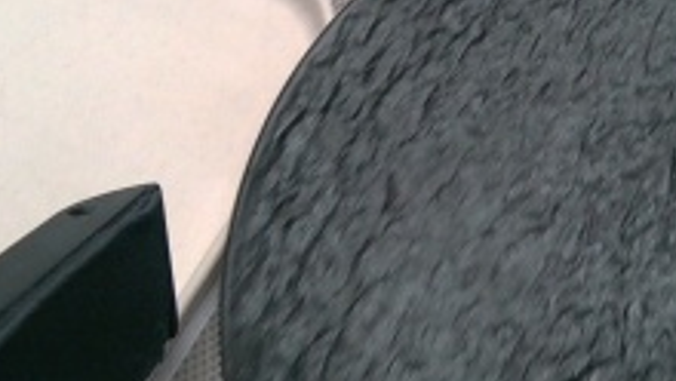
Along the viewing direction, how far away is pixel column 659, row 305, in inches?
5.6 inches
From pixel column 179, row 176, how far is pixel column 659, row 305, in inches?
4.9 inches
Tell me whether pixel column 450, row 256 is closer to the camera than pixel column 179, row 176.
Yes
Where along the depth axis is pixel column 204, row 238, counting from the camera, in inches?
7.1 inches
depth of pixel column 480, row 348
Report lengths in inches.
5.7 inches
Give me the depth of pixel column 330, row 210. Report lengths in inches.
6.2 inches
